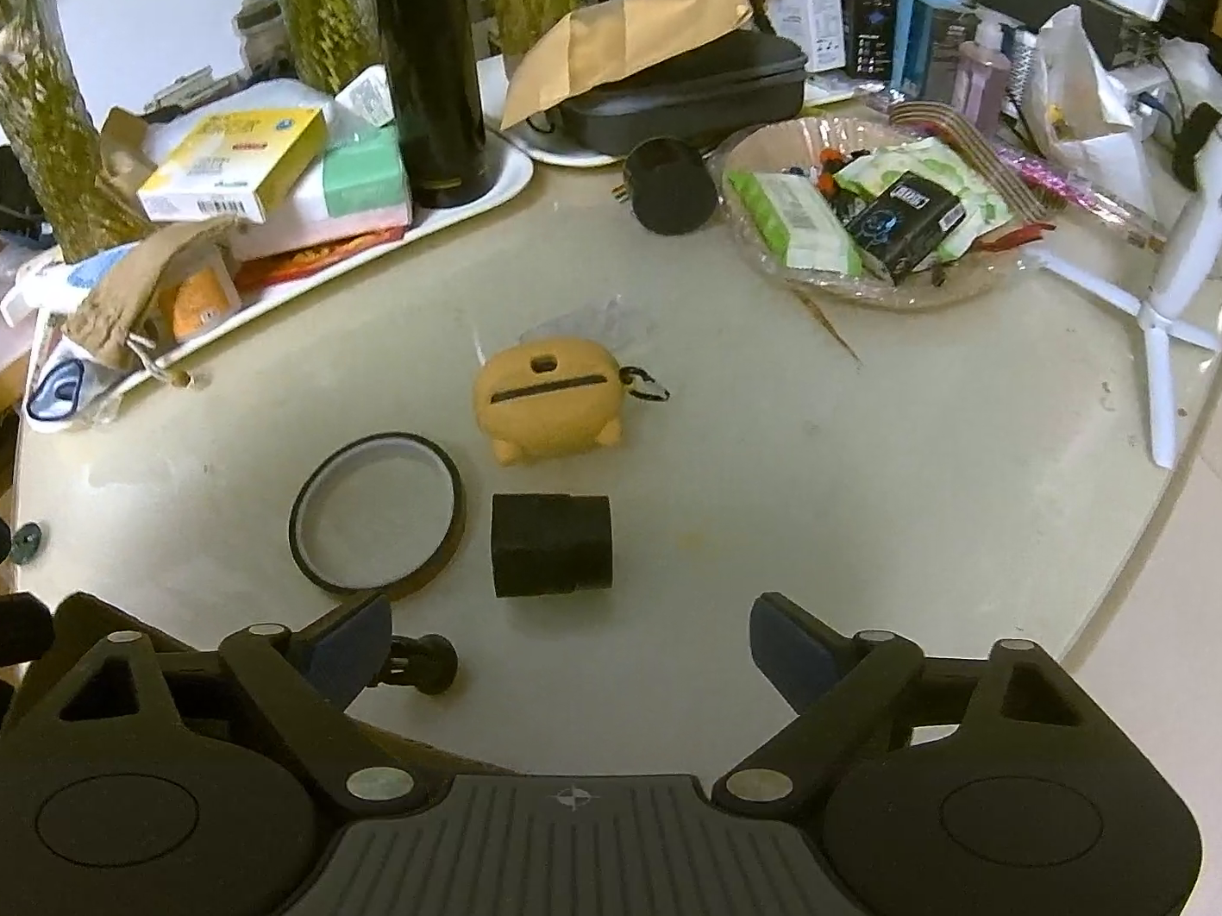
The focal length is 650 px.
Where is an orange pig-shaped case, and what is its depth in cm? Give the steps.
Position in the image: (551, 398)
Endpoints: (555, 334), (580, 453)
Size in the image = sqrt((580 - 555)**2 + (453 - 334)**2) = 122 px
Physical size ~ 5.7 cm
Depth = focal length * physical size / size in the image = 650 * 5.7 / 122 = 30.4 cm
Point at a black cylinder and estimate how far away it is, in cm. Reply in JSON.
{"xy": [553, 555], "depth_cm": 24.0}
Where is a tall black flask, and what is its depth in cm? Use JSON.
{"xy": [430, 62], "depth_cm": 36.9}
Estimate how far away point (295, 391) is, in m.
0.36
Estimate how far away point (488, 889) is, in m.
0.04
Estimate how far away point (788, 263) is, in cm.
36.0
